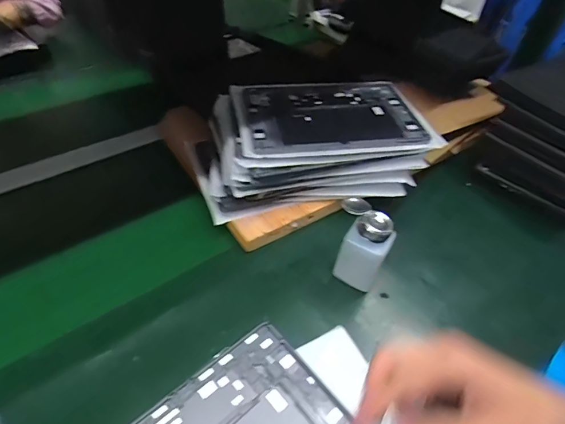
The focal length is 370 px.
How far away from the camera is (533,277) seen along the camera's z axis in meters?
0.907

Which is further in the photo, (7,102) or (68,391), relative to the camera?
(7,102)

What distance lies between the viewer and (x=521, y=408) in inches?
9.38

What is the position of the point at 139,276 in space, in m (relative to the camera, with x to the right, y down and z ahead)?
(-0.215, 0.097, 0.560)

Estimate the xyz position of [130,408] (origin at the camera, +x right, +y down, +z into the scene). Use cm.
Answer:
(-15.7, 20.3, 38.6)

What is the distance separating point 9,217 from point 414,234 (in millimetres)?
898

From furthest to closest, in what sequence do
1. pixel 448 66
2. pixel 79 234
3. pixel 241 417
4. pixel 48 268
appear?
pixel 79 234 → pixel 448 66 → pixel 48 268 → pixel 241 417

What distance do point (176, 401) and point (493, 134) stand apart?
60.2 centimetres

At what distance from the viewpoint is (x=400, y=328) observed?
45.5 centimetres

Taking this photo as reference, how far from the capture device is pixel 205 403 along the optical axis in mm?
384

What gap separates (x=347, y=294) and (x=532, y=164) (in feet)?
1.220

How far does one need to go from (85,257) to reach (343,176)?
1.290 feet

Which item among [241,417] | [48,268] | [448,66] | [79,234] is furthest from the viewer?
[79,234]

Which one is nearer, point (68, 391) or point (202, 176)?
point (68, 391)

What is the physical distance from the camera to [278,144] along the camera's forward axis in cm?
50.9

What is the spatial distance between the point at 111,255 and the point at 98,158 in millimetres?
265

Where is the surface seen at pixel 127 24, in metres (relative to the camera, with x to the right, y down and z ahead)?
(-0.363, -0.439, 0.873)

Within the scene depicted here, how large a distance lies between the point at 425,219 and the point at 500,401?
71.5 centimetres

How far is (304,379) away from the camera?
0.407m

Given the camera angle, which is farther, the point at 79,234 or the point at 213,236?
the point at 79,234

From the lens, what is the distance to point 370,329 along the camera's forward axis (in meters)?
0.455

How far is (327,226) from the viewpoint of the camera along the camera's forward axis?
0.555 m

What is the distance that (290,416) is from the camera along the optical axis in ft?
1.256
